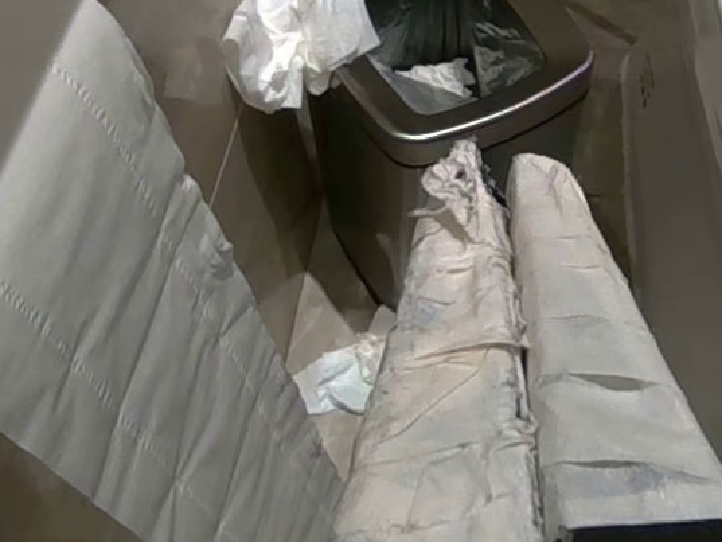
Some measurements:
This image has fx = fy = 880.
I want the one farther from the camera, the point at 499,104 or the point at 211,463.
the point at 499,104
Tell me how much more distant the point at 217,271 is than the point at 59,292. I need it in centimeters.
9.0 centimeters
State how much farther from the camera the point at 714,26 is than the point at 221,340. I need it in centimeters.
14.7 centimeters
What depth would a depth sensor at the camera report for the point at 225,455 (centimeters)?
33.7 centimeters
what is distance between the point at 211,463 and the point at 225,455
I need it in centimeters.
1.4 centimeters
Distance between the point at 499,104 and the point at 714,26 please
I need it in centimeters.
16.4 centimeters
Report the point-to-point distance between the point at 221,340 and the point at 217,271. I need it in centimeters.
2.8 centimeters
